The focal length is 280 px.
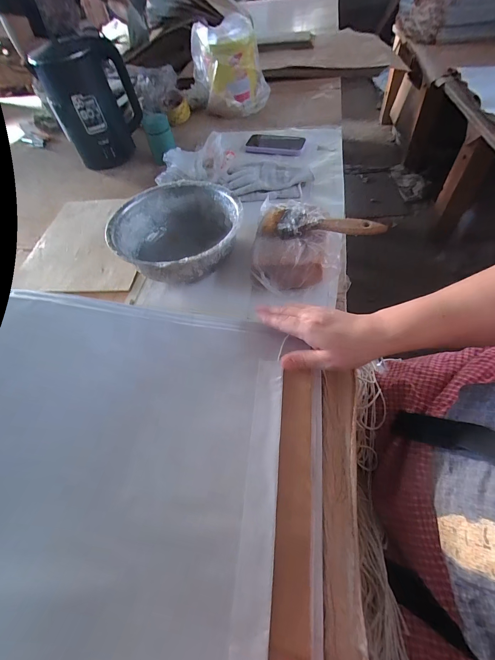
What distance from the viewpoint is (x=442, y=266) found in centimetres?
129.2

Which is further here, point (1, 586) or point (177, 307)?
point (177, 307)

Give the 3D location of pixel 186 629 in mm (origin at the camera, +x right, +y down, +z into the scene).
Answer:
(-48, 235, 218)

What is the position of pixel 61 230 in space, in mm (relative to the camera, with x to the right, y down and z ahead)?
(-394, -212, 590)

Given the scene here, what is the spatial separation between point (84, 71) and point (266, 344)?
80.0 cm

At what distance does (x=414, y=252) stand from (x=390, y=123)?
1.155 metres

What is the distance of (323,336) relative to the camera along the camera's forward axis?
0.985 feet

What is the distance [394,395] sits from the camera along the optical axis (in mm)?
387

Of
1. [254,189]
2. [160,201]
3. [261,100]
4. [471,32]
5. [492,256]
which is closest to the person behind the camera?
[160,201]

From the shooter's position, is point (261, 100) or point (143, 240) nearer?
point (143, 240)

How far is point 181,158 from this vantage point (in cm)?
62.7

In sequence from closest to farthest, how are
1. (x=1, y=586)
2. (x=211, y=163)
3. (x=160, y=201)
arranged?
(x=1, y=586), (x=160, y=201), (x=211, y=163)

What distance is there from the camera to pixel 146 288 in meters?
0.476

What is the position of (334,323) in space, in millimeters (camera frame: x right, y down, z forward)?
(94, -7, 301)

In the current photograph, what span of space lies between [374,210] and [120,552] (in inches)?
73.55

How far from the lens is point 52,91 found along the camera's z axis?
0.619 metres

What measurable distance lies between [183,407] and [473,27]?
7.597 feet

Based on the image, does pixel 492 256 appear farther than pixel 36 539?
Yes

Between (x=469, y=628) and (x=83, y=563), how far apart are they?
320 mm

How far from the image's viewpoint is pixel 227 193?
485 millimetres

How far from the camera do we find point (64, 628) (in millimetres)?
211

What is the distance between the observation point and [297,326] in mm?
317

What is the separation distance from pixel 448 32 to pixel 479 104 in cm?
85.9
